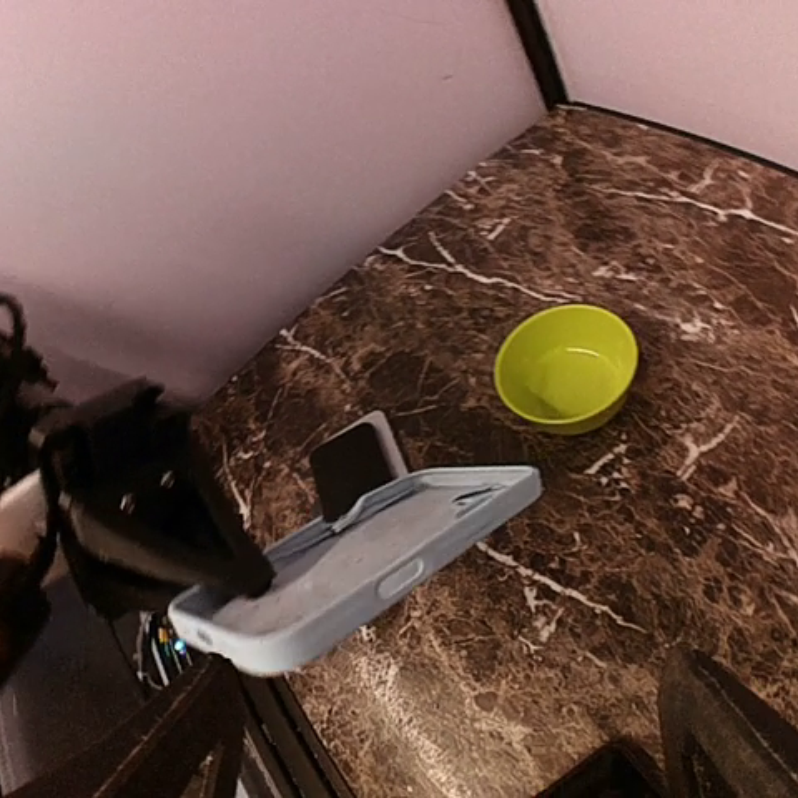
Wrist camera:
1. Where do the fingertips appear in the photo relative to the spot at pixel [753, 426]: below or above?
Below
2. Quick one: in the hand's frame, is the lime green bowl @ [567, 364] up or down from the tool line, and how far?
Down by 0.090 m
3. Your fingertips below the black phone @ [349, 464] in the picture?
Yes
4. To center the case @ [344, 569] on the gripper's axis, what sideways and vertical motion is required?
Left by 0.037 m, down by 0.048 m
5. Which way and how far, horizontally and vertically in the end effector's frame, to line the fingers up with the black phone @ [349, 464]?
Left by 0.093 m, down by 0.184 m
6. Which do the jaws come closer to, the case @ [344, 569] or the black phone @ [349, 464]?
Nearer: the case
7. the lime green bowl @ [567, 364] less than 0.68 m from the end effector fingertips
yes
